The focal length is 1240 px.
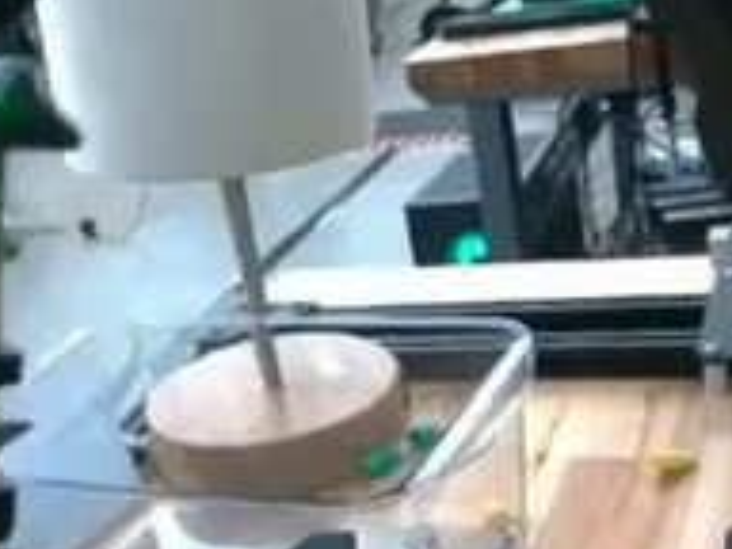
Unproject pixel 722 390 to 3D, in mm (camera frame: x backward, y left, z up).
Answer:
(-664, -196, -64)

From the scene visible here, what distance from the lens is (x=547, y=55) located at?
5.788 ft

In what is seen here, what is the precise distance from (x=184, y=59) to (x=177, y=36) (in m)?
0.010

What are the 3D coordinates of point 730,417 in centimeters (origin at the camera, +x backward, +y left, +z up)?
(-63.5, -19.2, -7.5)

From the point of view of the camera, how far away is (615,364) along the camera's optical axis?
0.707 m

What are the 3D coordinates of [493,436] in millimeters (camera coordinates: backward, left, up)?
(-477, -50, -64)

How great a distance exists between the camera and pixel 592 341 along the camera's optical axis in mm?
718

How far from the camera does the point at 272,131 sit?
582mm

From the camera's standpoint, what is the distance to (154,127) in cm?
57.7

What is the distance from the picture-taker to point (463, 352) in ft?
2.373

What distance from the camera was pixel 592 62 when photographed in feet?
5.734

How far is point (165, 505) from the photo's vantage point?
18.97 inches

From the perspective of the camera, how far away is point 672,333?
2.317 feet
